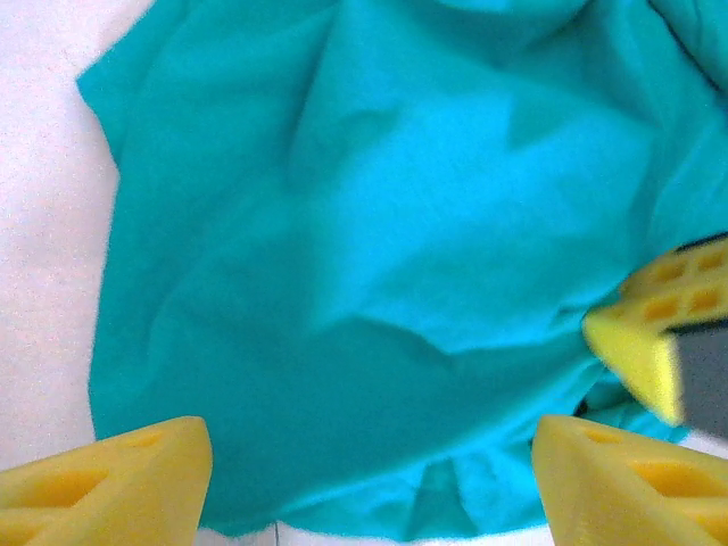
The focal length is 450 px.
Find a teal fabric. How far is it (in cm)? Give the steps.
Location: (382, 201)
Opposite edges: (106, 270), (631, 270)
Span in pixels = 631 − 106 = 525 px
True span ≈ 18.1 cm
Depth = focal length × true span / span in pixels = 450 × 18.1 / 525 = 15.5 cm
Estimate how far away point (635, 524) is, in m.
0.060
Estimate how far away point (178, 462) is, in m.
0.080
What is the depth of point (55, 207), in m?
0.156
